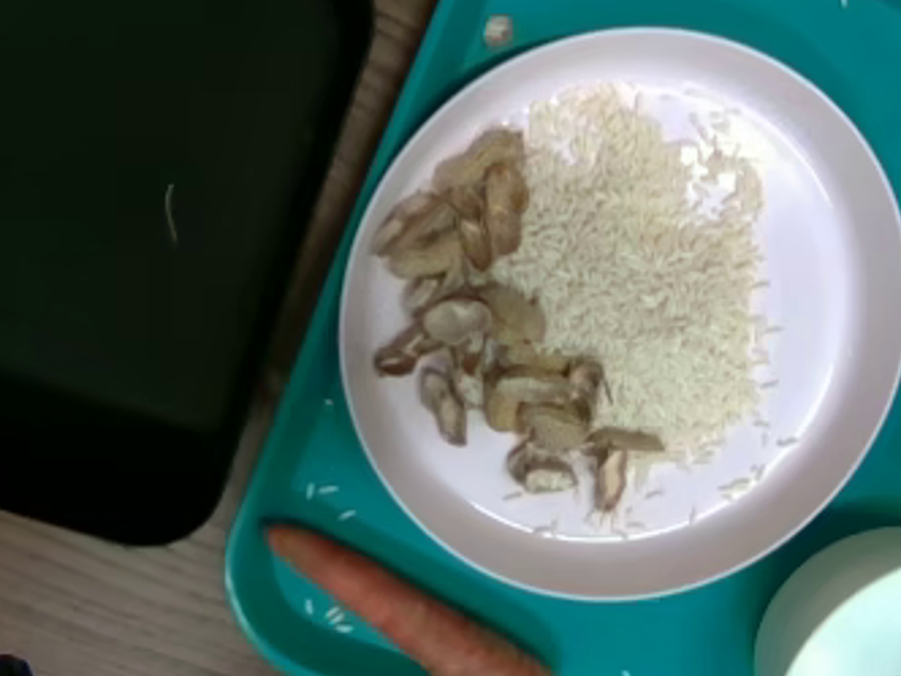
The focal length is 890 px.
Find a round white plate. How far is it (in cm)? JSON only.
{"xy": [709, 517], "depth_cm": 32.1}
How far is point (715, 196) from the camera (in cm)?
28.9
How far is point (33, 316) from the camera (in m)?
0.283
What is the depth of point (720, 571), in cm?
31.4
